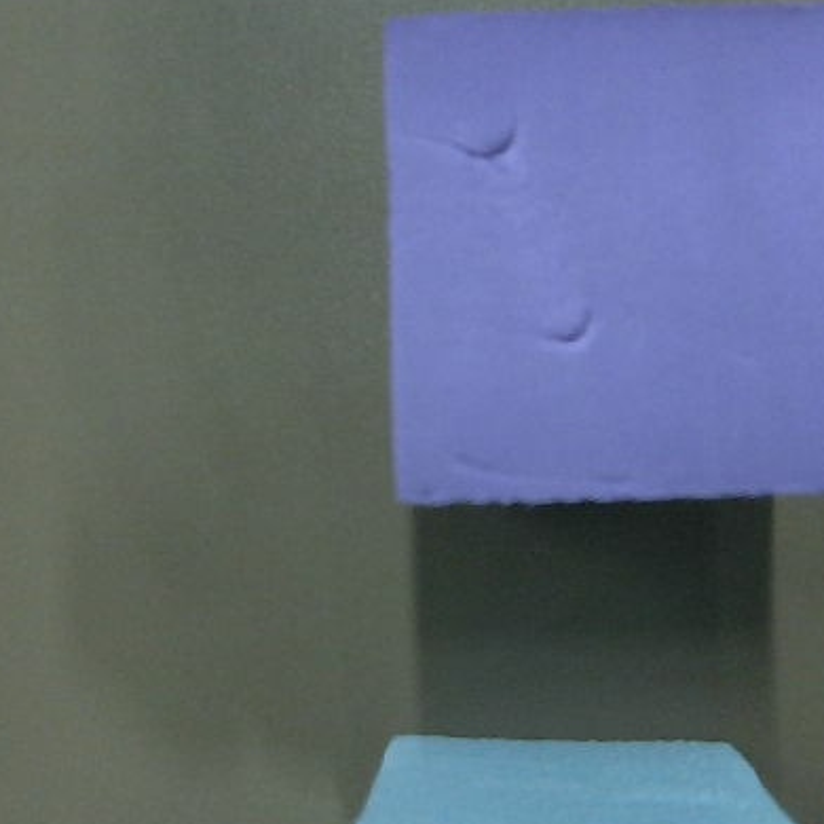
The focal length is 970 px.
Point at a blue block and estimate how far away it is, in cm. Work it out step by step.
Position in the image: (448, 797)
Opposite edges: (370, 796), (770, 796)
Size in pixels = 770 - 370 = 400 px
Real size ≈ 5.6 cm
Depth = focal length * real size / size in pixels = 970 * 5.6 / 400 = 13.6 cm
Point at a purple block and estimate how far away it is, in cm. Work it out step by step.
Position in the image: (645, 258)
Opposite edges: (638, 9), (654, 496)
Size in pixels = sqrt((654 - 638)^2 + (496 - 9)^2) = 487 px
Real size ≈ 6.0 cm
Depth = focal length * real size / size in pixels = 970 * 6.0 / 487 = 12.0 cm
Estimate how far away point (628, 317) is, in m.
0.116
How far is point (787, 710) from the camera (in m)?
0.170
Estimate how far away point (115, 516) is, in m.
0.176
